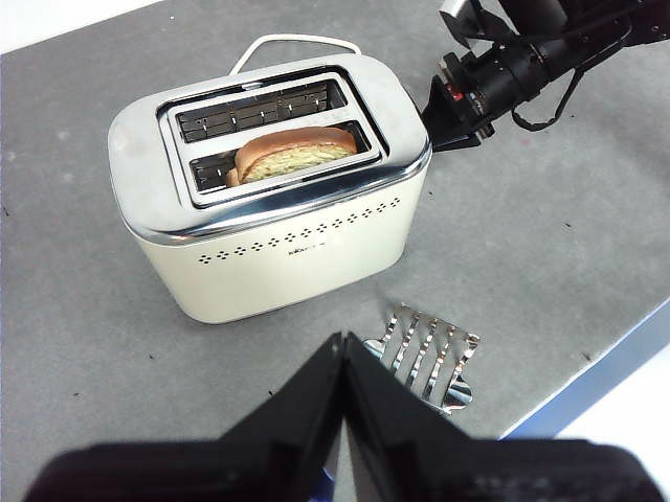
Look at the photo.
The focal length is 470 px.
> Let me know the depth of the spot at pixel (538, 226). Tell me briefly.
From the lens, the spot at pixel (538, 226) is about 55.9 centimeters away.
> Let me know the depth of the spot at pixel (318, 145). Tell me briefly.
From the lens, the spot at pixel (318, 145) is about 36.1 centimeters away.
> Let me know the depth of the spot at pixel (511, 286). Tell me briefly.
From the lens, the spot at pixel (511, 286) is about 51.9 centimeters away.
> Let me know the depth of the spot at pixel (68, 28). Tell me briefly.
From the lens, the spot at pixel (68, 28) is about 67.2 centimeters away.
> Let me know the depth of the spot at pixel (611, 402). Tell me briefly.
From the lens, the spot at pixel (611, 402) is about 46.7 centimeters away.
